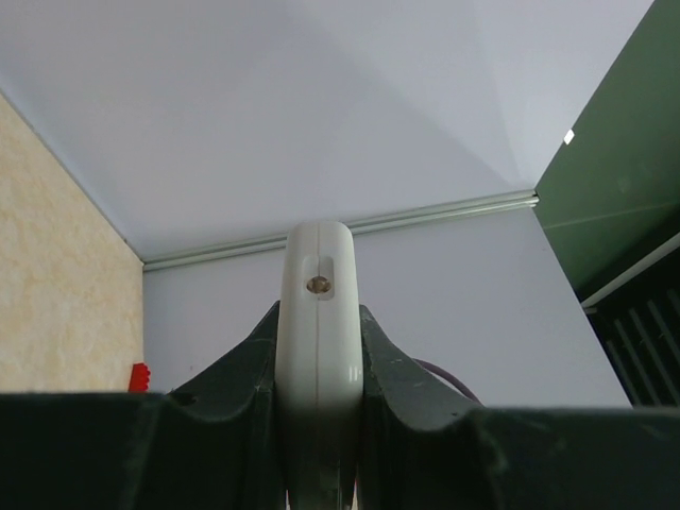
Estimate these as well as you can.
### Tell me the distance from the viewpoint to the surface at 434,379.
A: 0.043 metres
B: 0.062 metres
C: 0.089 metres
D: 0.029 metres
C

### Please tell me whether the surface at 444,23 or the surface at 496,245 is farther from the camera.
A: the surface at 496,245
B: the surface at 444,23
A

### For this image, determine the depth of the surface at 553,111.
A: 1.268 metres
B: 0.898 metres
B

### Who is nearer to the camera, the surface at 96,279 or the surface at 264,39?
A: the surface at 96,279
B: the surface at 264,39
B

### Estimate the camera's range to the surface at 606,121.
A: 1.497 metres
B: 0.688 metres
A

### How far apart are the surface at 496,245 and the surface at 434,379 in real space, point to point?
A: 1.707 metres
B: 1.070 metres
B

